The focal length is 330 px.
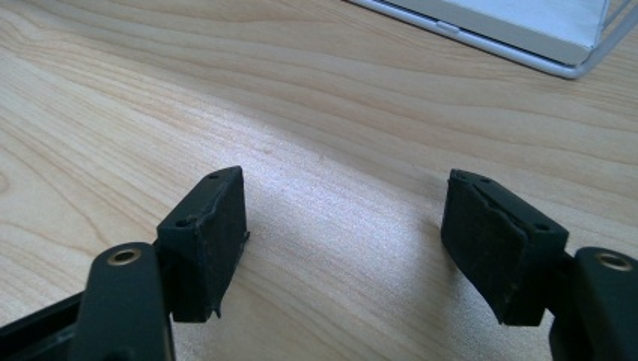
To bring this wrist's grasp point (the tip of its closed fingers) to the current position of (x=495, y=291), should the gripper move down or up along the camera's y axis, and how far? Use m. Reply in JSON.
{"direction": "down", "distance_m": 0.018}

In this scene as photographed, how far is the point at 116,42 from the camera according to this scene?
0.490ft

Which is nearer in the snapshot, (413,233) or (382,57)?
(413,233)

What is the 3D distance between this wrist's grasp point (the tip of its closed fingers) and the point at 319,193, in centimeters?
0.9

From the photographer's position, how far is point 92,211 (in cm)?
10.9

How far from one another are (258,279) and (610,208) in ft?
0.40

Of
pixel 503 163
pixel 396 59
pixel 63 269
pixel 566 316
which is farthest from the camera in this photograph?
pixel 396 59

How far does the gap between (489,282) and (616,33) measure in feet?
0.37

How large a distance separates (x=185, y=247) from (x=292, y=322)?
0.04 metres

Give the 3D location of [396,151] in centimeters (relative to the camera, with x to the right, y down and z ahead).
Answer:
(2.9, -1.1, 12.2)

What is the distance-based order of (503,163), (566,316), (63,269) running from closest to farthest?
(566,316)
(63,269)
(503,163)

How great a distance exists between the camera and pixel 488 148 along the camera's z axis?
0.403ft

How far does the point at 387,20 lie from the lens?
0.16 metres

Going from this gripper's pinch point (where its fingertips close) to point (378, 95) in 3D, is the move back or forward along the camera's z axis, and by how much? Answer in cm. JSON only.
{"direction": "forward", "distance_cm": 2.3}

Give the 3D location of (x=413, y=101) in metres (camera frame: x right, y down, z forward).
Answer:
(0.039, -0.032, 0.133)

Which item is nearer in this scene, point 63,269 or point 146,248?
point 146,248

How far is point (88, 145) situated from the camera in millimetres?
122

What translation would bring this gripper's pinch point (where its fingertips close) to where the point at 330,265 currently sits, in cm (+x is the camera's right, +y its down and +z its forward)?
(-0.5, 2.0, -1.1)

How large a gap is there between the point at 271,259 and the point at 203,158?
0.05 meters

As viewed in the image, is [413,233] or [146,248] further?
[413,233]

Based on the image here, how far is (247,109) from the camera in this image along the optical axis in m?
0.13

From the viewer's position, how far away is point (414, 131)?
12.6 cm

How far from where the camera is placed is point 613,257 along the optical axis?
0.06 meters

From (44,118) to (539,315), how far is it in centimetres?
17.4

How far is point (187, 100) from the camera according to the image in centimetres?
13.3

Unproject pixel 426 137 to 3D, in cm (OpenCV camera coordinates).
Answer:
(4.1, -1.6, 12.5)
